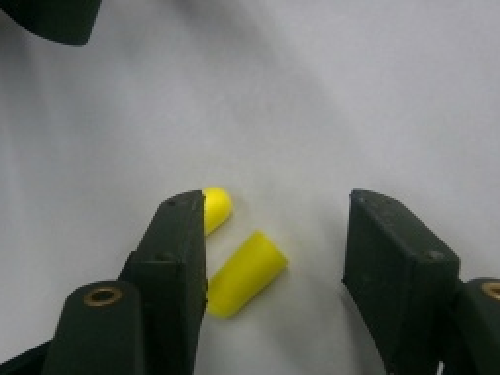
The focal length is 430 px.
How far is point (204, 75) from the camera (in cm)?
15.2
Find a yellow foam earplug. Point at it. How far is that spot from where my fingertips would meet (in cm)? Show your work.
Where the fingertips would meet: at (280, 260), depth ≈ 11.2 cm
Yellow foam earplug: at (257, 262), depth ≈ 10.8 cm
Ahead = object depth − fingertip depth = 10.8 − 11.2 = -0.4 cm
Right of the fingertips ≈ -0.6 cm
Down from the fingertips ≈ 0.0 cm
Straight-line distance = √(ahead² + right² + down²) = √((-0.4)² + (-0.6)² + 0.0²) = 0.7 cm
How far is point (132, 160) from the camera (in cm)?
14.4
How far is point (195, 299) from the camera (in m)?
0.083
